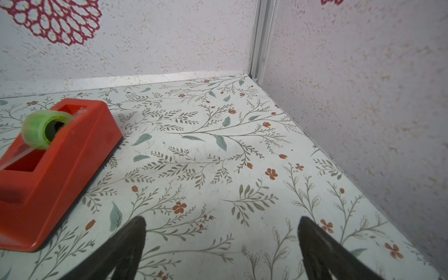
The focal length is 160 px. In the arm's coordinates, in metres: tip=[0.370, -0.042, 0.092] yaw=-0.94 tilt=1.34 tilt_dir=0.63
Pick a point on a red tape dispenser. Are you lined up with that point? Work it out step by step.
Red tape dispenser: pixel (48, 165)
Going straight down, the gripper lands at: (222, 267)
Gap right in the image ~ -0.172 m
Gap up in the image ~ 0.058 m
Image right, in the arm's axes = (cos(yaw), sin(yaw)) = (cos(-0.94), sin(-0.94)) = (0.590, -0.808)
Image up, in the arm's axes = (-sin(yaw), cos(yaw)) = (0.808, 0.590)
Move = gap right * image right + gap up * image up = -0.172 * (0.590, -0.808) + 0.058 * (0.808, 0.590) = (-0.055, 0.173) m
Target = tip + move = (0.370, -0.042) + (-0.055, 0.173) = (0.315, 0.131) m
Length of the move = sqrt((-0.055)**2 + 0.173**2) = 0.182 m
Lined up (within 0.02 m)? 0.182 >= 0.02, so no
